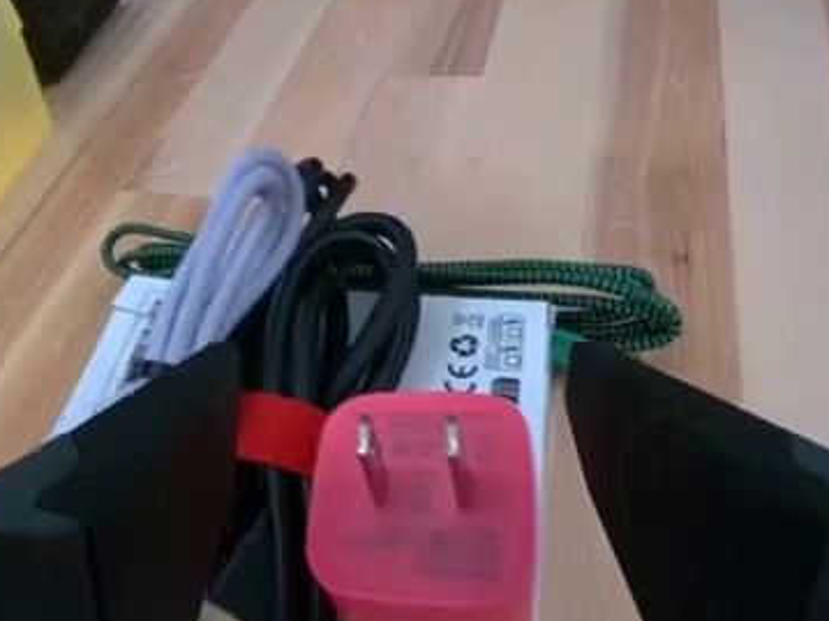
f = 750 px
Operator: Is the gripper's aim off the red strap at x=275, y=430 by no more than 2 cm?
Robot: No
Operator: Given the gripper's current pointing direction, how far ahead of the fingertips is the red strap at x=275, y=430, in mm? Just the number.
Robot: 22
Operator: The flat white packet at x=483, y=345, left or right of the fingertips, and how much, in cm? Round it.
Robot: right: 2
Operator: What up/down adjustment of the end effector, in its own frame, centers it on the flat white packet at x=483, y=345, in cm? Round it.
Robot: down: 3
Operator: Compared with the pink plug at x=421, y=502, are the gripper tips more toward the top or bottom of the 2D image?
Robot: Top
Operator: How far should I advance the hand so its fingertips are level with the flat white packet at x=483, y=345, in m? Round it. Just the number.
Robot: 0.06
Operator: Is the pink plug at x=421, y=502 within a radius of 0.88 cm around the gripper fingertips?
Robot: No
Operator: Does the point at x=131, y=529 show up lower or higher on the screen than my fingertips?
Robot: Lower
